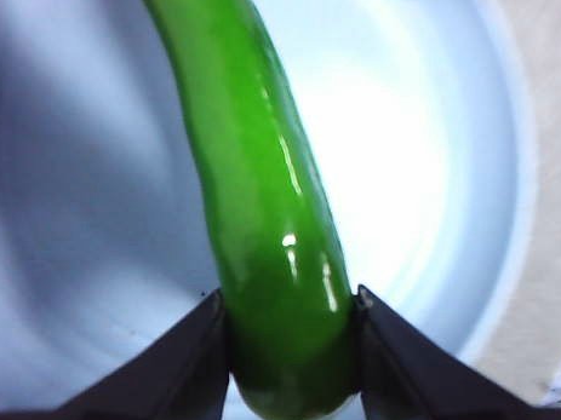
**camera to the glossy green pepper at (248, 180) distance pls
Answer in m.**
Around 0.119 meters

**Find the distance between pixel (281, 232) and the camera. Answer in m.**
Around 0.116 meters

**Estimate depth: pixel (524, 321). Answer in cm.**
Around 29.1 centimeters

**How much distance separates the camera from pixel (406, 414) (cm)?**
Around 8.9 centimeters

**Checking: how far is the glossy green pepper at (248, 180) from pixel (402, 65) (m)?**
Around 0.194 meters

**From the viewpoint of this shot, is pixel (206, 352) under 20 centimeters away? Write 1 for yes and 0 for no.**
1

